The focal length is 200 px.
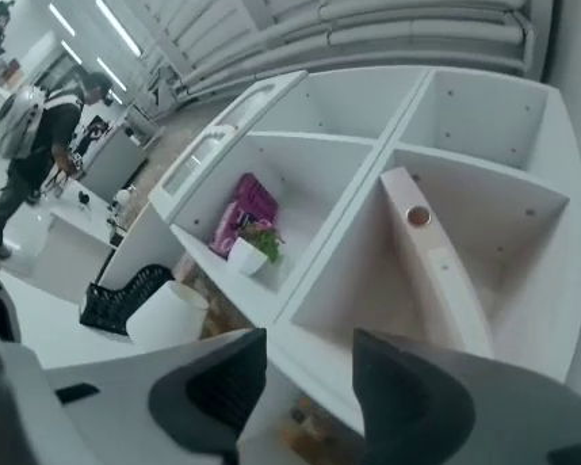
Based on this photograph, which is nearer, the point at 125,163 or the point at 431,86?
the point at 431,86

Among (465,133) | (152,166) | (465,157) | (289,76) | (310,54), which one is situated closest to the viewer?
(465,157)

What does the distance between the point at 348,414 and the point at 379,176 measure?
0.286m

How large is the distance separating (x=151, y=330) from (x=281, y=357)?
0.445 meters

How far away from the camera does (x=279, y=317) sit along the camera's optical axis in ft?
0.772

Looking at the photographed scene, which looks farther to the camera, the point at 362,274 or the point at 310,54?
the point at 310,54

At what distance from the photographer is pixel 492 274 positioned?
0.973ft

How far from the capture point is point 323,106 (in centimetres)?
65.7

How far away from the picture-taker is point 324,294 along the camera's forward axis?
258 mm

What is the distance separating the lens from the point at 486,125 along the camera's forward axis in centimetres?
33.2

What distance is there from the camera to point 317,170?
0.479m

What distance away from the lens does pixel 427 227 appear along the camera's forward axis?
0.201 m

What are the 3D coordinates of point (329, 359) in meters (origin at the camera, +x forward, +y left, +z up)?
(0.187, -0.038, -0.130)

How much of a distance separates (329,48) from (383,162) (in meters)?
1.225

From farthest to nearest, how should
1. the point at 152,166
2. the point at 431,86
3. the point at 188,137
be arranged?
the point at 152,166, the point at 188,137, the point at 431,86

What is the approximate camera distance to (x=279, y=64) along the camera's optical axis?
128.8 cm

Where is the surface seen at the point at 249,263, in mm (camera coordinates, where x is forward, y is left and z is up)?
(488, 98, -75)

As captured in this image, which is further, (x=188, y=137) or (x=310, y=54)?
(x=188, y=137)

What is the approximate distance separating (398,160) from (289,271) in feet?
1.242

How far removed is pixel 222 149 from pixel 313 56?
3.695 ft

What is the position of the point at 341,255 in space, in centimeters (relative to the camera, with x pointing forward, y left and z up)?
(25.7, -6.6, -3.0)

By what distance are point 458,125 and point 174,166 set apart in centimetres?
89.5

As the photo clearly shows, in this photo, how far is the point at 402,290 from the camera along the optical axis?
37.2cm
